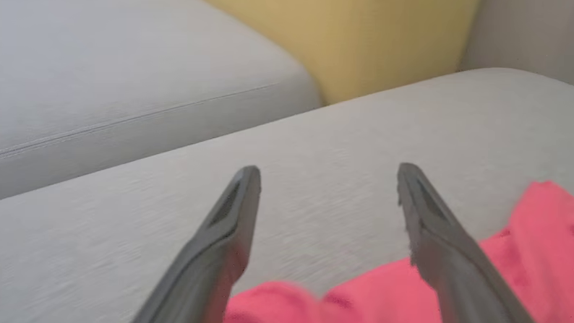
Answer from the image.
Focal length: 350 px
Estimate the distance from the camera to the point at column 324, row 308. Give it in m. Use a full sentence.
The point at column 324, row 308 lies at roughly 0.163m from the camera.
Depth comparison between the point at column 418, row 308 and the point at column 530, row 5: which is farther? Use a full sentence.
Of the point at column 418, row 308 and the point at column 530, row 5, the more remote from the camera is the point at column 530, row 5.
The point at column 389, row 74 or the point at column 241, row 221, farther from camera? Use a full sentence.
Comparing how far the point at column 389, row 74 and the point at column 241, row 221 are from the camera, the farther is the point at column 389, row 74.
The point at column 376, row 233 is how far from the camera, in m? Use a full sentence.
Along the camera's viewing axis, the point at column 376, row 233 is 0.238m out.
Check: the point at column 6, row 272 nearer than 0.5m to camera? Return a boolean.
True
